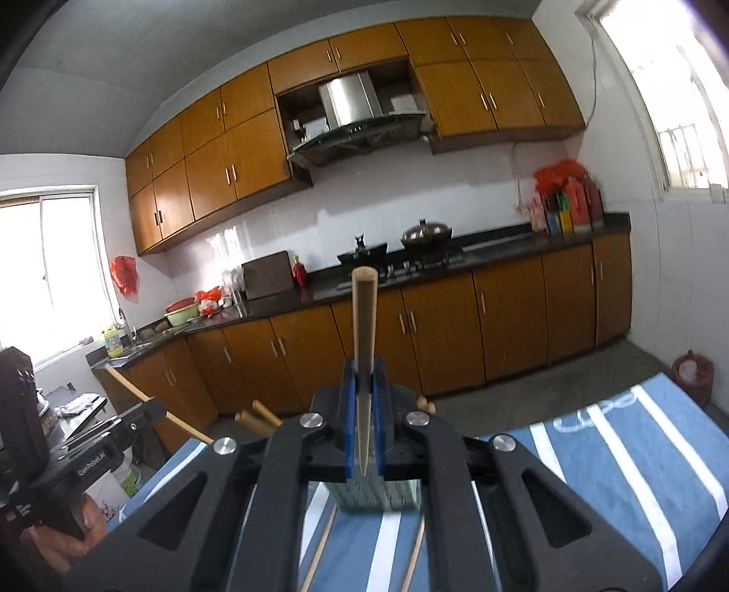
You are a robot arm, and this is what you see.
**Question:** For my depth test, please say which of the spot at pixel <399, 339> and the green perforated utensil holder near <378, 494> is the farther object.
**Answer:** spot at pixel <399, 339>

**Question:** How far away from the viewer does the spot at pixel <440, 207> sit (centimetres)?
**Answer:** 179.2

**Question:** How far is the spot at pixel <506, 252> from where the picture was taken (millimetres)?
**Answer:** 1362

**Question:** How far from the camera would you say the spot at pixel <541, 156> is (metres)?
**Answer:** 1.576

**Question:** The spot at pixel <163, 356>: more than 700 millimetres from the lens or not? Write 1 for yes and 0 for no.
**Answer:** 1

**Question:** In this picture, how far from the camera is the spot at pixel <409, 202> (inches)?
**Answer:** 71.4

